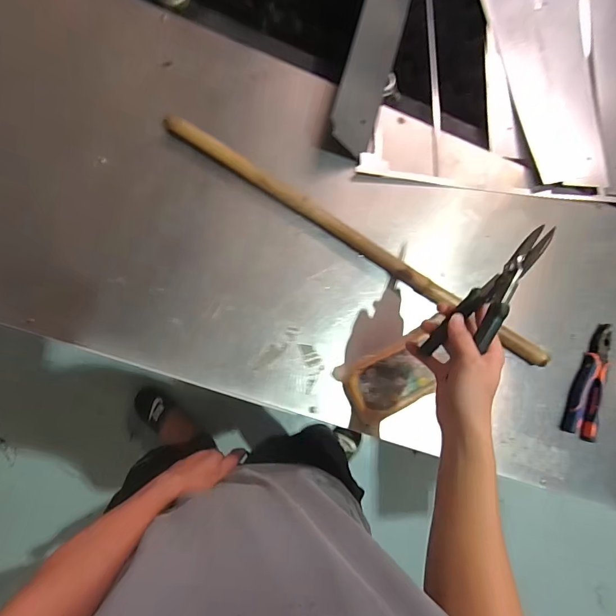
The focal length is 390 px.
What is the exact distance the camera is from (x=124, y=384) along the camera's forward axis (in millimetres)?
1318

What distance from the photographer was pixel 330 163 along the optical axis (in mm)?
603

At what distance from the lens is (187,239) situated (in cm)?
55.8

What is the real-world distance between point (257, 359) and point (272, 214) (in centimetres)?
21.3

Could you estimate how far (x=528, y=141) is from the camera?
65.5 centimetres

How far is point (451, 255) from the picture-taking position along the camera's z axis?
625mm

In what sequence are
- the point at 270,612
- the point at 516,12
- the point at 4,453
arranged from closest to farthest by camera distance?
1. the point at 270,612
2. the point at 516,12
3. the point at 4,453

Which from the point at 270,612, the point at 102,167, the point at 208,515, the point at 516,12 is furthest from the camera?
the point at 516,12

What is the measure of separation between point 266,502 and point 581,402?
0.537 meters

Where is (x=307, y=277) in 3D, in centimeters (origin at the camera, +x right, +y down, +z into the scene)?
(0.0, -4.6, 58.4)

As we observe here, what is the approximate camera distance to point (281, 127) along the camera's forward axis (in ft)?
1.939

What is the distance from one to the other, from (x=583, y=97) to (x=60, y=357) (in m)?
1.480

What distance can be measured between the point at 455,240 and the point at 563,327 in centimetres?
25.1

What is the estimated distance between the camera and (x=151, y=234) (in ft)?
1.794

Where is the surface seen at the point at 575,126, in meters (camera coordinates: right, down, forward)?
(0.452, -0.308, 0.662)

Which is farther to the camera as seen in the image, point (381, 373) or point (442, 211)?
point (442, 211)

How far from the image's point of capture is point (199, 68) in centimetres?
57.2

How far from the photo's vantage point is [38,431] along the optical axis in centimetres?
123.7

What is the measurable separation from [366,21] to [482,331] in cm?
45.2

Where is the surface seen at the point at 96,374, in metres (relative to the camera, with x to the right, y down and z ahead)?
(-0.696, 0.217, 1.287)

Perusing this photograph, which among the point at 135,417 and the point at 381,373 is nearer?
the point at 381,373

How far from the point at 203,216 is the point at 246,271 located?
0.327ft

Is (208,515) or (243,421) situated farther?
(243,421)
